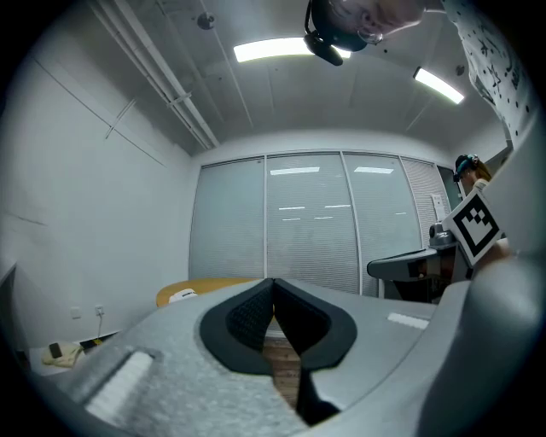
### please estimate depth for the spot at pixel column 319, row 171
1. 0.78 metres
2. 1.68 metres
2

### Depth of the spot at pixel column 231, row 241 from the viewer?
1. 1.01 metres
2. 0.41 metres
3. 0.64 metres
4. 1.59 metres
4

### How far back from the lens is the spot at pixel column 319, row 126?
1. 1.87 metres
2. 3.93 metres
1

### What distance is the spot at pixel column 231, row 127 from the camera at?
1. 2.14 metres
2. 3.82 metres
1

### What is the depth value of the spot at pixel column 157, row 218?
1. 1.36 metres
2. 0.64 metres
1

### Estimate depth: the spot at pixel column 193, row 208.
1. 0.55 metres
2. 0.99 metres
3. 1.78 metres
3

